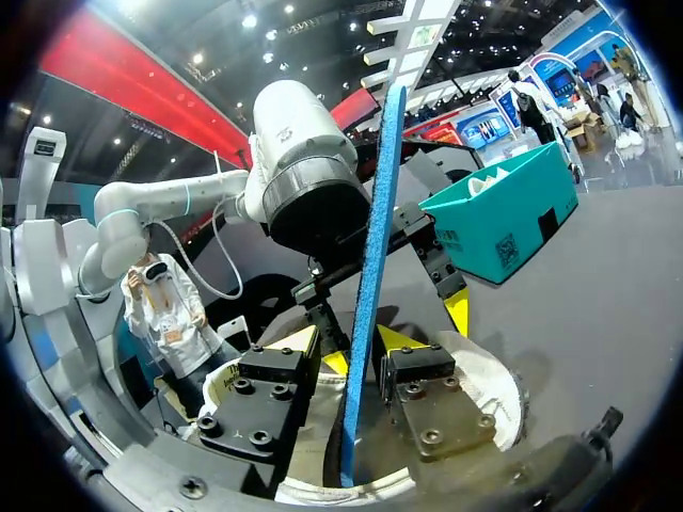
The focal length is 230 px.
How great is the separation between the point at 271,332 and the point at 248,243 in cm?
212.3

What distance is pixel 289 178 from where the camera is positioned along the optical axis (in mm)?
132

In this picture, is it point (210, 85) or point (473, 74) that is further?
point (473, 74)

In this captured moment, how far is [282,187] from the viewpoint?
13.2 cm

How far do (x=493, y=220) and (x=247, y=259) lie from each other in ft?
9.000

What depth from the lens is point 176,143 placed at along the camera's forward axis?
12.578 feet

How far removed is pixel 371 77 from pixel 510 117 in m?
4.224

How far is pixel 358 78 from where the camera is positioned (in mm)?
5059

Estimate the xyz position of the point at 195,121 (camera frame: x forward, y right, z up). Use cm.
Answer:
(388.3, -356.7, 295.6)

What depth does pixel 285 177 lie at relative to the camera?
13.4 cm

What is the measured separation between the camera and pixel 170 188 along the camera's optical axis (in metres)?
0.431

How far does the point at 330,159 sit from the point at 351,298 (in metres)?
0.559

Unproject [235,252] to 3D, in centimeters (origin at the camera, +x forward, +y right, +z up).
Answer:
(260.6, -139.4, -8.1)

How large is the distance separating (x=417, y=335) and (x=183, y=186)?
62.3 cm

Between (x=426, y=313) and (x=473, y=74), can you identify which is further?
(x=473, y=74)

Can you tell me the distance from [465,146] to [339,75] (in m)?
4.275

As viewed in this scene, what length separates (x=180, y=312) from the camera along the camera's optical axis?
937 millimetres

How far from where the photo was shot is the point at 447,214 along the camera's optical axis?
354mm

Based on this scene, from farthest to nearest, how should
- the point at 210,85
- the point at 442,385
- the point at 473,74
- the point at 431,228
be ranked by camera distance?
the point at 473,74
the point at 210,85
the point at 431,228
the point at 442,385

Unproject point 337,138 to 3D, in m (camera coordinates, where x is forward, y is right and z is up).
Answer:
(0.203, -0.008, 0.104)

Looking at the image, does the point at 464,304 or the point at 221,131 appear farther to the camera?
the point at 221,131

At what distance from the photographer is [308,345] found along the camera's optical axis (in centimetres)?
9.4

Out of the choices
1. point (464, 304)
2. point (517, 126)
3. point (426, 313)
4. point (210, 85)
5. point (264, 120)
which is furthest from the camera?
point (517, 126)
